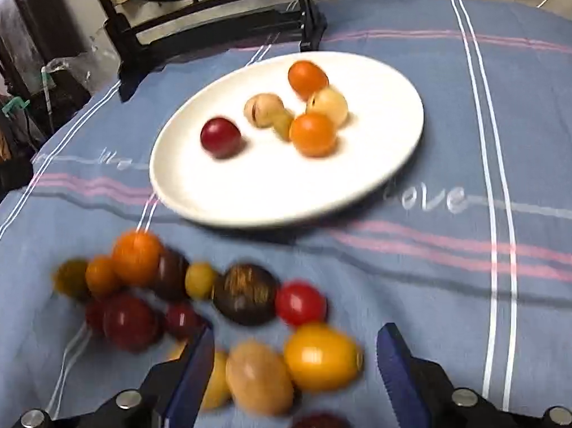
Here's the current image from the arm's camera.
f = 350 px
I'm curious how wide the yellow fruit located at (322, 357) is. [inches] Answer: 1.6 in.
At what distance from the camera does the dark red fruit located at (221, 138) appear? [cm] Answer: 29.8 cm.
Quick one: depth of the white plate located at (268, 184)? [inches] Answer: 11.3 in.
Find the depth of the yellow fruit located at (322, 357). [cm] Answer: 16.8 cm.
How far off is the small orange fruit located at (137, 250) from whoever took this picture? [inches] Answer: 9.6 in.
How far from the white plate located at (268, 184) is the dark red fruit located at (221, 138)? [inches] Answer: 2.5 in.
